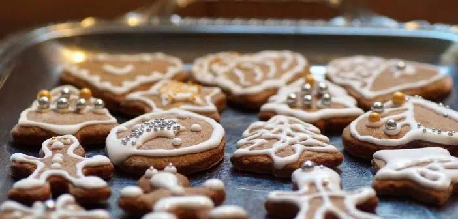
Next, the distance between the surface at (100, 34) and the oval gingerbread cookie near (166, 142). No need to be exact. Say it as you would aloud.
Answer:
One hundred eighty-six millimetres.
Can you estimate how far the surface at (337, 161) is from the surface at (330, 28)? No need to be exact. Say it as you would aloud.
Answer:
One hundred ninety-one millimetres.
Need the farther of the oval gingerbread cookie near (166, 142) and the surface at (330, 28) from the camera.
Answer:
The surface at (330, 28).
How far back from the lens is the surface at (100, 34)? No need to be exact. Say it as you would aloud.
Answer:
Six hundred seventy-five millimetres.
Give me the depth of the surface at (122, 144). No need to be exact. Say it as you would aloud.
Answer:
Five hundred eight millimetres.
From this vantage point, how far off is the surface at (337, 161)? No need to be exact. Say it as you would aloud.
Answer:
Five hundred three millimetres.
